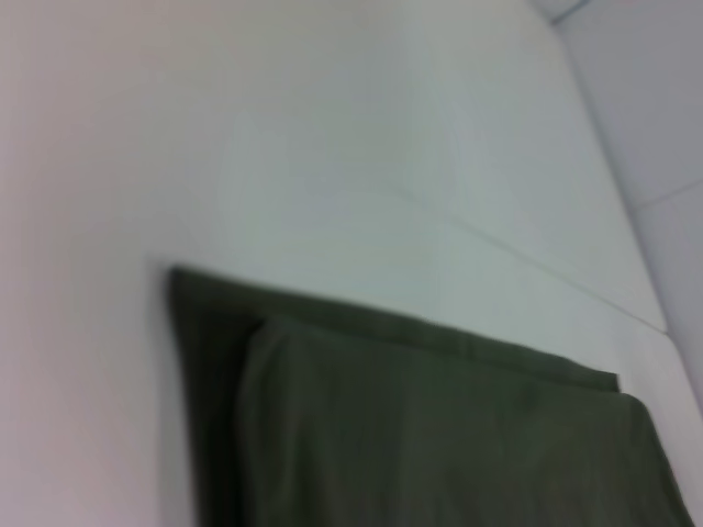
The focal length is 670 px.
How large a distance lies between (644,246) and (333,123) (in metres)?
0.662

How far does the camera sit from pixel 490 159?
2.094ft

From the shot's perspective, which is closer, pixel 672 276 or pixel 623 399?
pixel 623 399

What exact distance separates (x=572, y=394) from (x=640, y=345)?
257 millimetres

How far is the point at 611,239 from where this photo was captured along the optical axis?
849 mm

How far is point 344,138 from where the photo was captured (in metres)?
0.454

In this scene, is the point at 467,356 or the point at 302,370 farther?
the point at 467,356

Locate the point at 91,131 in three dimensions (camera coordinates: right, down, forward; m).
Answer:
(-0.112, -0.060, 0.300)

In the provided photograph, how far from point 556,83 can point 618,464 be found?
55.8cm

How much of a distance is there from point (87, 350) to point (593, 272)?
0.614m

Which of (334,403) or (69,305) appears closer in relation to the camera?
(69,305)

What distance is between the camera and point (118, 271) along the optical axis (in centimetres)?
28.1

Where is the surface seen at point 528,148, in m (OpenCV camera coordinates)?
(0.203, -0.130, 0.739)

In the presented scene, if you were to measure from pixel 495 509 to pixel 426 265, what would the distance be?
16.5 centimetres

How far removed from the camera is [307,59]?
45.6cm

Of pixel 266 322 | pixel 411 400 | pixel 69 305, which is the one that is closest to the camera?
pixel 69 305

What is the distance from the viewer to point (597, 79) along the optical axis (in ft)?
3.436

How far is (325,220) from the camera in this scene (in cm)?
40.2

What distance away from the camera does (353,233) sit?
418 mm

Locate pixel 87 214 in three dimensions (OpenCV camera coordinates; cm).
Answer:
(-10.7, -2.2, 28.1)

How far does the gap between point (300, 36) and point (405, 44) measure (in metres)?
0.159

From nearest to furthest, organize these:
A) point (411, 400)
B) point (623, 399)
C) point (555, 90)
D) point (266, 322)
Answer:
point (266, 322) < point (411, 400) < point (623, 399) < point (555, 90)

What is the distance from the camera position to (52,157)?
0.279m
